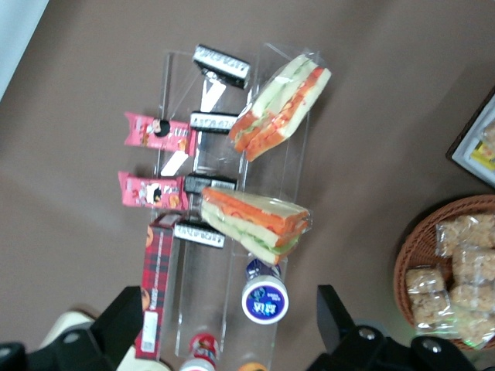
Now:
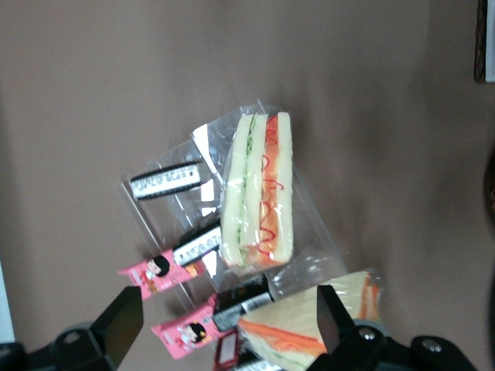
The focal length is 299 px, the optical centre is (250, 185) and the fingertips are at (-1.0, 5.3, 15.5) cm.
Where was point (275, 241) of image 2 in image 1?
[286, 122]
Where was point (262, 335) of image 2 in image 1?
[218, 201]
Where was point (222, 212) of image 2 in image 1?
[263, 90]
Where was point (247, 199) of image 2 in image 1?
[282, 93]
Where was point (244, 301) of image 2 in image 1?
[215, 180]
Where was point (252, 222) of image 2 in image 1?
[279, 105]
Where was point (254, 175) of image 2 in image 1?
[292, 86]
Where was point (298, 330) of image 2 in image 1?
[250, 203]
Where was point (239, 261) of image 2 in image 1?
[260, 117]
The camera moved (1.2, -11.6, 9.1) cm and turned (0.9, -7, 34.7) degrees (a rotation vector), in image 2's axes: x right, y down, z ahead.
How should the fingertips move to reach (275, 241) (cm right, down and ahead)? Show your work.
Same point in image 1: (286, 122)
Lens distortion: small
Without the rotation = (286, 122) rotated by (-0.9, 7, -34.7) degrees = (280, 106)
Shift in y = 106 - 241 = -135 px
Pixels from centre = 106 - 185 = -79 px
Depth = (focal length * move down - pixels from centre * move ahead) / shift = (299 * (-11.6) - (-79) * 9.1) / (-135) = (-3468.4 - (-718.9)) / (-135) = -2749.5 / (-135) = 20.4 cm
Right of the camera = (x - centre x) * depth / focal length = (275 - 250) * 20.4 / 299 = 1.7 cm
Down from the camera = (y - centre y) * depth / focal length = (241 - 185) * 20.4 / 299 = 3.8 cm
From the fingertips = (right, down, depth) - fingertips = (1.7, 3.8, 20.4) - (-1.0, 5.3, 15.5) = (2.7, -1.5, 4.9) cm
Is that point where the fingertips would close? no
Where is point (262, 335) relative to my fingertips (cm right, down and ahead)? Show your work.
Same point in image 1: (218, 201)
Lens distortion: small
Without the rotation = (218, 201) rotated by (-0.9, 7, -34.7) degrees = (269, 210)
Shift in y = 210 - 335 = -125 px
Pixels from centre = 210 - 185 = 25 px
Depth = (focal length * move down - pixels from centre * move ahead) / shift = (299 * (-11.6) - 25 * 9.1) / (-125) = (-3468.4 - 227.5) / (-125) = -3695.9 / (-125) = 29.6 cm
Right of the camera ≈ 1.2 cm
Down from the camera ≈ 15.0 cm
From the fingertips = (right, down, depth) - fingertips = (1.2, 15.0, 29.6) - (-1.0, 5.3, 15.5) = (2.2, 9.7, 14.1) cm
Is that point where the fingertips would close? no
